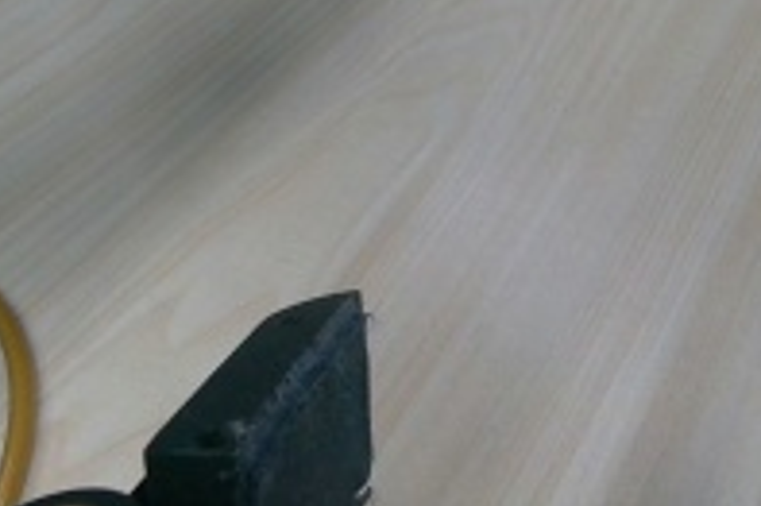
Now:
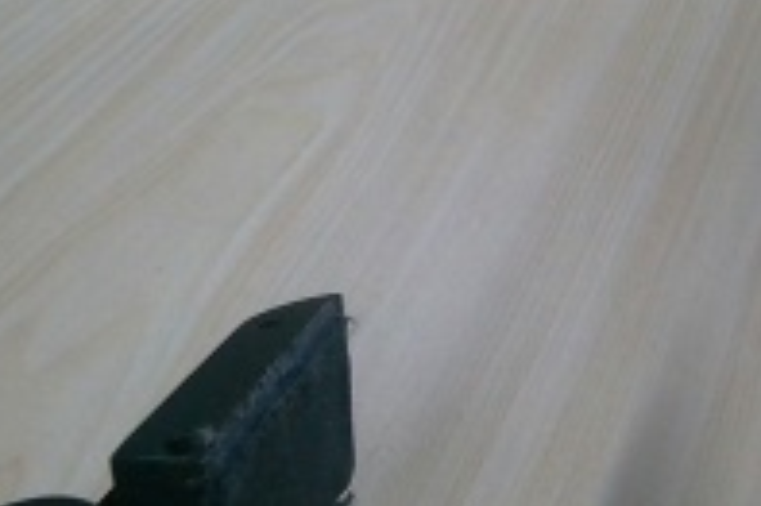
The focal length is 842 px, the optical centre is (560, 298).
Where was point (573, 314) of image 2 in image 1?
[662, 316]
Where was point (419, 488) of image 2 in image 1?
[518, 467]
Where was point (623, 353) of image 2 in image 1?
[709, 354]
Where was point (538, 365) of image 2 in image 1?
[629, 361]
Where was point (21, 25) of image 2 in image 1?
[163, 37]
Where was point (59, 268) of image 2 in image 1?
[198, 255]
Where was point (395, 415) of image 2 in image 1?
[497, 400]
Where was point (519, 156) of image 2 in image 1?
[613, 169]
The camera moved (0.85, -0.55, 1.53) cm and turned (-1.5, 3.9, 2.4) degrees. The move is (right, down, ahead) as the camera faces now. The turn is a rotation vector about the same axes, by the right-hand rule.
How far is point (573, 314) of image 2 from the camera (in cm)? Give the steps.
Same point in image 1: (662, 316)
Lens distortion: small
Corrected for the turn = (662, 316) rotated by (1.5, -3.9, -2.4) degrees = (604, 291)
Shift in x = 604 - 573 = 31 px
Pixels from centre = 604 - 560 = 44 px
Depth = (focal length × move right - pixels from centre × move ahead) / shift = (842 × 0.85 - 44 × 1.53) / 31 = (715.7 - 67.32) / 31 = 648.38 / 31 = 20.9 cm
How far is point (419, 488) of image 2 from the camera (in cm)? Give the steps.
Same point in image 1: (518, 467)
Lens distortion: small
Corrected for the turn = (518, 467) rotated by (1.5, -3.9, -2.4) degrees = (467, 448)
Shift in x = 467 - 419 = 48 px
Pixels from centre = 467 - 560 = -93 px
Depth = (focal length × move right - pixels from centre × move ahead) / shift = (842 × 0.85 - (-93) × 1.53) / 48 = (715.7 - (-142.29)) / 48 = 857.99 / 48 = 17.9 cm
